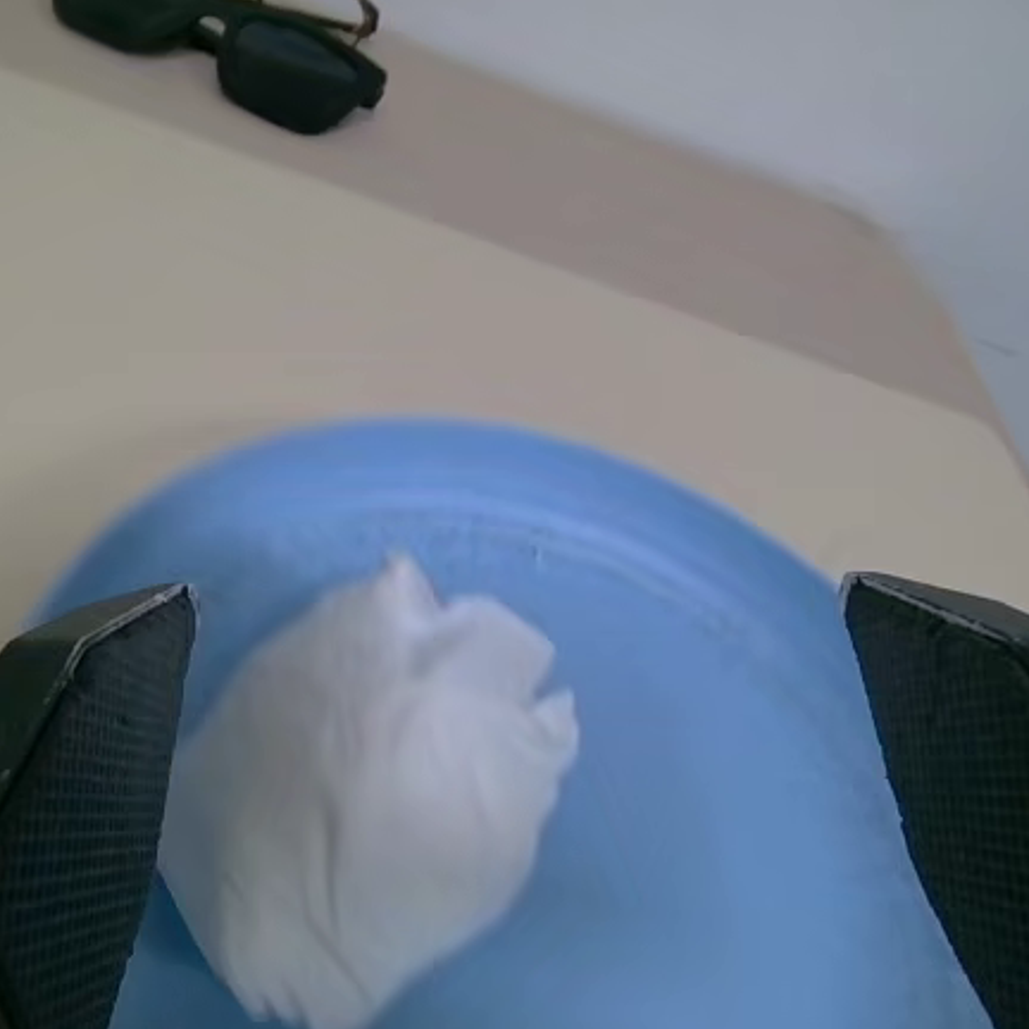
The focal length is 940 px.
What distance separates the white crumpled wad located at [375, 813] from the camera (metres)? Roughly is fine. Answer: Close to 0.16 metres.
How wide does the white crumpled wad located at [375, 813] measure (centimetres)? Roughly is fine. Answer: 7 centimetres
